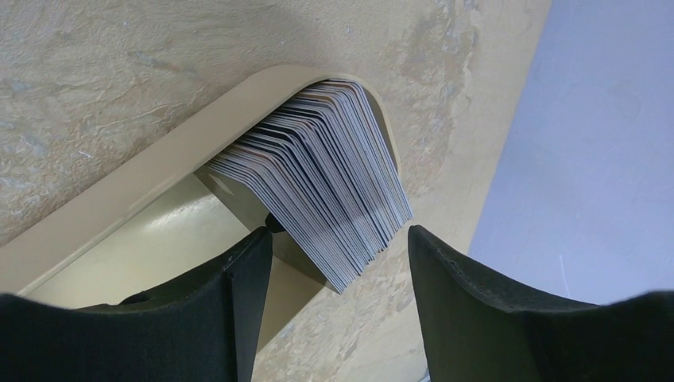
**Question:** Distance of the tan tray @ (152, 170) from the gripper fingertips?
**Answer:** Distance is 0.076 metres.

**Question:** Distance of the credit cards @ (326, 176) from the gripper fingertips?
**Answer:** Distance is 0.030 metres.

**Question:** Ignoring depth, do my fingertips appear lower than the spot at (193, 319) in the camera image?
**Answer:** No.

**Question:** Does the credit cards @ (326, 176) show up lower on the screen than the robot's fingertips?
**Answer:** No.

